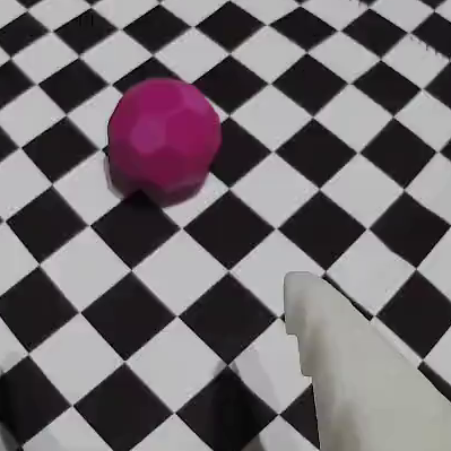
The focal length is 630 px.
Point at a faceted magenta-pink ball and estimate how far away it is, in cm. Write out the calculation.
Pixel: (165, 129)
Edges: (140, 186), (187, 83)
Span in the image = √((187 - 140)² + (186 - 83)²) = 113 px
True span ≈ 3.2 cm
Depth = focal length · true span / span in the image = 630 · 3.2 / 113 = 17.8 cm
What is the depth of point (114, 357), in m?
0.16
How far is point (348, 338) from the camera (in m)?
0.09
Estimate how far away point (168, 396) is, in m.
0.16
